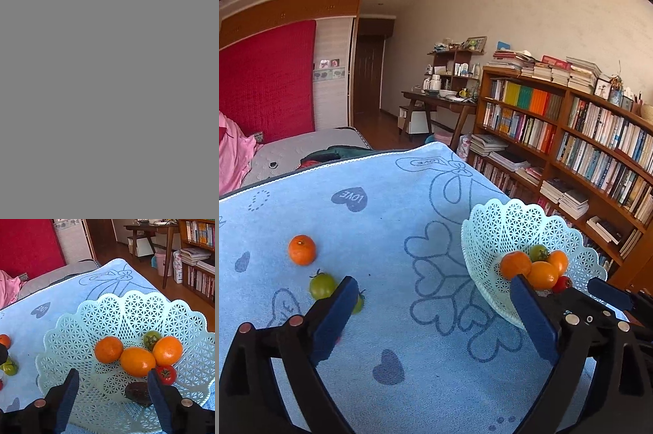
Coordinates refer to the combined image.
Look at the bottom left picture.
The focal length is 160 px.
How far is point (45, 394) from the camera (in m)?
0.138
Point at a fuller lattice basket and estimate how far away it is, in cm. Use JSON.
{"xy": [129, 307], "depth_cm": 26.4}
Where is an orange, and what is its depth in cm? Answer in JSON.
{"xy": [108, 349], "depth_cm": 19.9}
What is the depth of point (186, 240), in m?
1.374
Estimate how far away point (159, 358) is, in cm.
18.7
